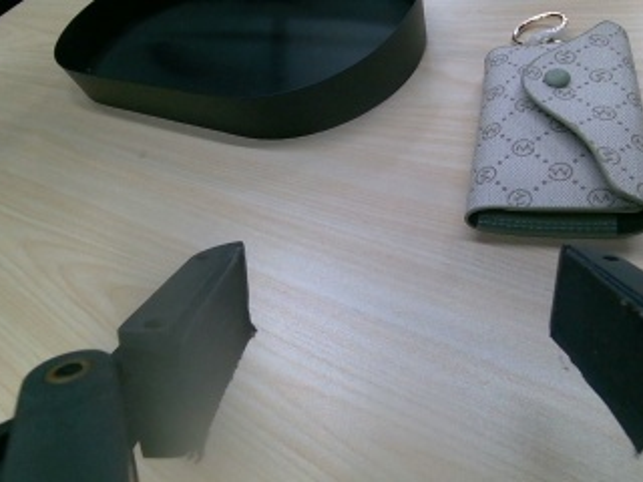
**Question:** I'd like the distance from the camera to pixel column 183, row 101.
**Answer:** Approximately 26.2 cm.

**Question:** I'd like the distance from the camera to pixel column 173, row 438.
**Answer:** Approximately 7.0 cm.

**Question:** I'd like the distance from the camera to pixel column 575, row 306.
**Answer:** Approximately 8.6 cm.

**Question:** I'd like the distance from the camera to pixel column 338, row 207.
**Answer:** Approximately 20.6 cm.

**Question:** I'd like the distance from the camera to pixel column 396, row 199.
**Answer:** Approximately 19.8 cm.

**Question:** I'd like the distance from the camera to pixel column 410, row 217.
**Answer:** Approximately 19.0 cm.

